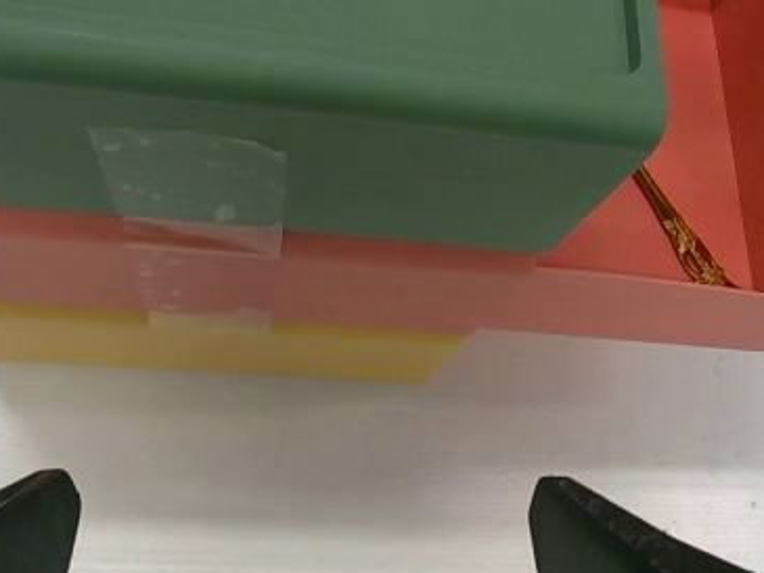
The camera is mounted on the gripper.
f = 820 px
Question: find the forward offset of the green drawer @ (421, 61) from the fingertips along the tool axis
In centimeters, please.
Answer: 7.7 cm

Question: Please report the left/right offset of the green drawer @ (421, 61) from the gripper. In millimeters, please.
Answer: right: 24 mm

